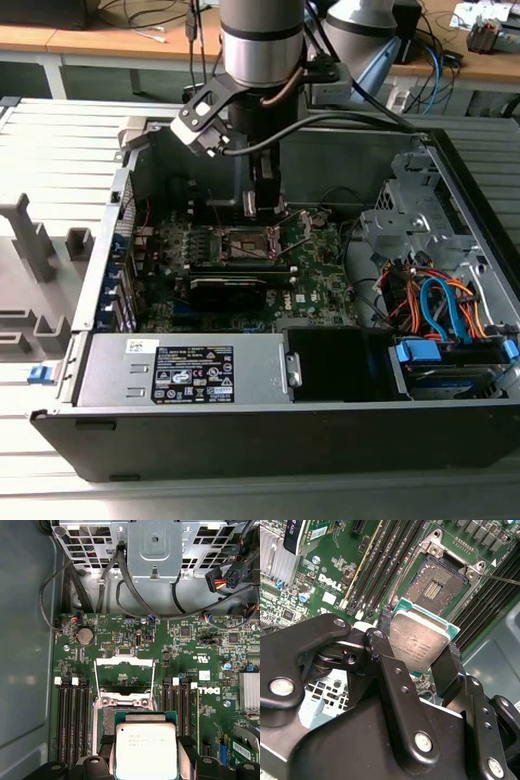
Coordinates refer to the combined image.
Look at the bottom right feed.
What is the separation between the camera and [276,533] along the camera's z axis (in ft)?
0.69

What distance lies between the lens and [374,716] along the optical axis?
0.239 feet

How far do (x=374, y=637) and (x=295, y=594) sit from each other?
0.18 meters

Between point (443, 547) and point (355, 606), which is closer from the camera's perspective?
point (443, 547)

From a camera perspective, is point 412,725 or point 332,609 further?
point 332,609

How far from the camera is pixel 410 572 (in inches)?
8.72

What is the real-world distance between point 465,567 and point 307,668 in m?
0.19

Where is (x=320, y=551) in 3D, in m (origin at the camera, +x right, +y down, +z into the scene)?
(-0.070, -0.099, 0.218)

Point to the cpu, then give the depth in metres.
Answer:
[419,642], 0.147 metres

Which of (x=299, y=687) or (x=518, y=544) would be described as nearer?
(x=299, y=687)

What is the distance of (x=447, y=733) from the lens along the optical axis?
0.08m

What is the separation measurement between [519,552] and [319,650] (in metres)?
0.21

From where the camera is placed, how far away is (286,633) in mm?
84

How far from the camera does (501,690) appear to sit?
0.20m

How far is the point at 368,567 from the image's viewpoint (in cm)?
22.3

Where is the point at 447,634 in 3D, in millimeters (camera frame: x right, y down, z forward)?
(40, -11, 146)

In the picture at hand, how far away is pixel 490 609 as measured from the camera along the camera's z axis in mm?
236

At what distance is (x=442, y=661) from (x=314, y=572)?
0.17 meters
